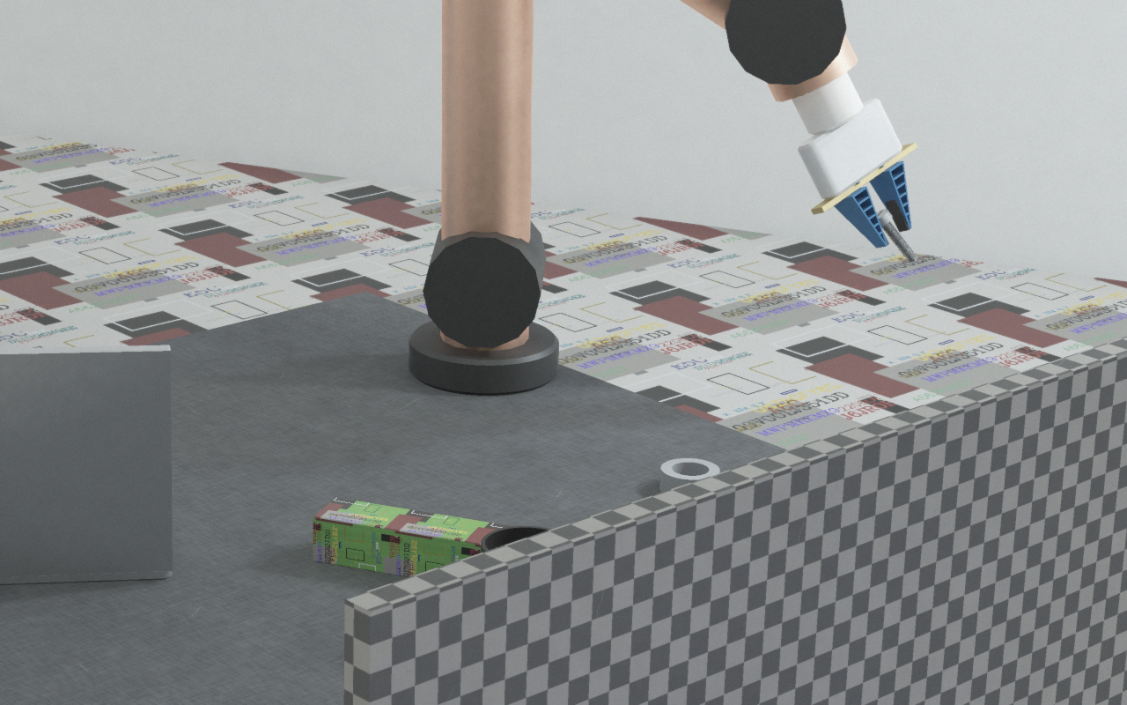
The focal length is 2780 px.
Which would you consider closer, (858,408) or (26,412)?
(26,412)

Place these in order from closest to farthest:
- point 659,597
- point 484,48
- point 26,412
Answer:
point 659,597, point 26,412, point 484,48

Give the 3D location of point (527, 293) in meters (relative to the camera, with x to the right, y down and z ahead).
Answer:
(-0.033, -0.054, 2.544)

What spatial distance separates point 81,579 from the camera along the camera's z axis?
7.009 feet

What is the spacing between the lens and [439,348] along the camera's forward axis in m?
2.584

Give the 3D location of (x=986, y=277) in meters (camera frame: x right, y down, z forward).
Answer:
(0.765, -0.136, 5.017)

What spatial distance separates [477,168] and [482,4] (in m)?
0.151

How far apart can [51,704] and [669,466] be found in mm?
632

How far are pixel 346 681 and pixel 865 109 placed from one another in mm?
1287

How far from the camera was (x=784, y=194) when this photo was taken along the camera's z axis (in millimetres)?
5200

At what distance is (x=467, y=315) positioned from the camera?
8.376 ft

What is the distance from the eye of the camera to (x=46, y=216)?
5.189 m

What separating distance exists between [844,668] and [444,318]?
3.171 feet

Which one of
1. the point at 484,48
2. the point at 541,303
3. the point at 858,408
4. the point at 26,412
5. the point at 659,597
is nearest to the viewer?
the point at 659,597

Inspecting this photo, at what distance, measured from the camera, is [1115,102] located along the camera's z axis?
16.175 feet

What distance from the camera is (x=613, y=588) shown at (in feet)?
4.884

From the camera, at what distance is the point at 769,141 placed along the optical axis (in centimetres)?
517.9

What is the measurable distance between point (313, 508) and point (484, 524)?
0.619 feet

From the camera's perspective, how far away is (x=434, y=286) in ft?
8.350

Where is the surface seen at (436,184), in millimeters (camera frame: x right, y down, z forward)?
(-250, -329, 5447)

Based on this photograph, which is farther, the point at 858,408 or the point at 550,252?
the point at 550,252

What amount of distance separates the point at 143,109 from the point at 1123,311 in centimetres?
203.3

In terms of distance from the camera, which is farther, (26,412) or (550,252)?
(550,252)
